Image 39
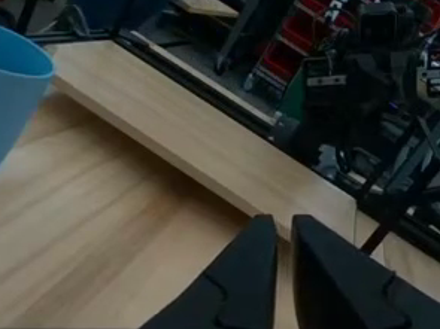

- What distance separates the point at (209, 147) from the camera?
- 534 millimetres
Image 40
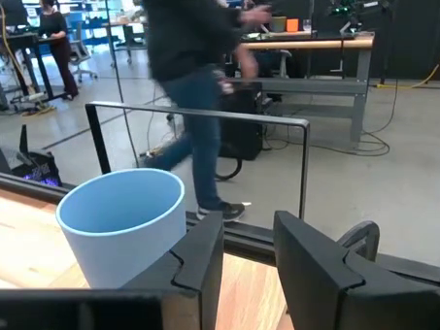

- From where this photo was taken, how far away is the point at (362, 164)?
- 2371 millimetres
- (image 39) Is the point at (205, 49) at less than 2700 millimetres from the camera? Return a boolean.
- false
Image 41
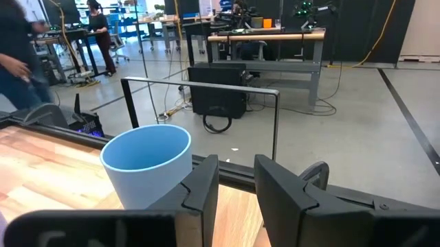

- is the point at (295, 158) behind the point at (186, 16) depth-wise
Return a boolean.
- false
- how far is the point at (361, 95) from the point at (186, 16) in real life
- 2646 millimetres
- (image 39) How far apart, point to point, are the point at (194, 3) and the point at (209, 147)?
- 1905 millimetres
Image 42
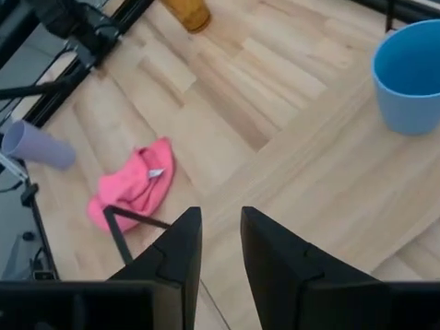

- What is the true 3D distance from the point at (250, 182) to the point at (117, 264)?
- 286 millimetres
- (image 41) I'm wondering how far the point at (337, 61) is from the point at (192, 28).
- 2888 millimetres
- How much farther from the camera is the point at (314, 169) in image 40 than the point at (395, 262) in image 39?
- 1681 millimetres
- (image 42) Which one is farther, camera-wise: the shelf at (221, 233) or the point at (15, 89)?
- the point at (15, 89)
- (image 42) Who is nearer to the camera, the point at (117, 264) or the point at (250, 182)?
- the point at (250, 182)
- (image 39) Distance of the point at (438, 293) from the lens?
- 658 millimetres
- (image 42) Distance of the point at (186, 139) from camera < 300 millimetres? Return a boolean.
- false
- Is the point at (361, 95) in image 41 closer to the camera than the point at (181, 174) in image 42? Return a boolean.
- false
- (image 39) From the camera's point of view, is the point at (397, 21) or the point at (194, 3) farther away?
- the point at (194, 3)
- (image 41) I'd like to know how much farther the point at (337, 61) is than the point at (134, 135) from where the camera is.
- 4003 millimetres
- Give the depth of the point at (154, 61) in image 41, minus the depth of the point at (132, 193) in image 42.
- 4059 millimetres
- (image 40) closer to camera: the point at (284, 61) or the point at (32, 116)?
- the point at (284, 61)
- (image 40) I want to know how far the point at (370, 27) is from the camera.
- 2878 millimetres
